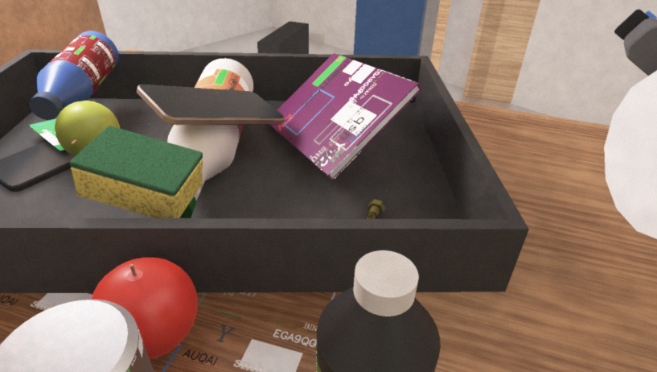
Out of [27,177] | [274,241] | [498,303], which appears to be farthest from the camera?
[27,177]

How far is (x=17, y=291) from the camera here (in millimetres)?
386

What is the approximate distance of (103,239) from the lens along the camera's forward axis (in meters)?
0.35

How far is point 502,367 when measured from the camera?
1.114ft

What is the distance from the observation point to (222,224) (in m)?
0.35

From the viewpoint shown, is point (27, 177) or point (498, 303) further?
point (27, 177)

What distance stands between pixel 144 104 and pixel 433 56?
1.77 m

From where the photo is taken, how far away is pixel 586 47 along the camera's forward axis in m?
2.36

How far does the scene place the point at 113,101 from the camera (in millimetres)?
689

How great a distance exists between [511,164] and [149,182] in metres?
0.44

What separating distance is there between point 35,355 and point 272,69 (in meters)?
0.54

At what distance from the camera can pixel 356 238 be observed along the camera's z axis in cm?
35.9

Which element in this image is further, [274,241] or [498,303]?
[498,303]

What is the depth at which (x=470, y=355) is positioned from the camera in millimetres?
347

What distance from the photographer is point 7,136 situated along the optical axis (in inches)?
23.49

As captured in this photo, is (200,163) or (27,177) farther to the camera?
(27,177)

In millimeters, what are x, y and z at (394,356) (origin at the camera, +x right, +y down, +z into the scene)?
(31, 81, 211)

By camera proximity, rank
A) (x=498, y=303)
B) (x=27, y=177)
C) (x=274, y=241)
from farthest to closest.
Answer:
(x=27, y=177)
(x=498, y=303)
(x=274, y=241)

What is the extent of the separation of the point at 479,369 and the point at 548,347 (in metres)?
0.06

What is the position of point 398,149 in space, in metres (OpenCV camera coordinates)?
(0.093, -0.049, 0.593)

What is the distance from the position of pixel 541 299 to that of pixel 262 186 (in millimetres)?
310

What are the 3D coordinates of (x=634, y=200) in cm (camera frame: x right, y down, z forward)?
(17.3, 0.8, 25.1)

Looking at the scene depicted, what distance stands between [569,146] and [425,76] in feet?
0.73
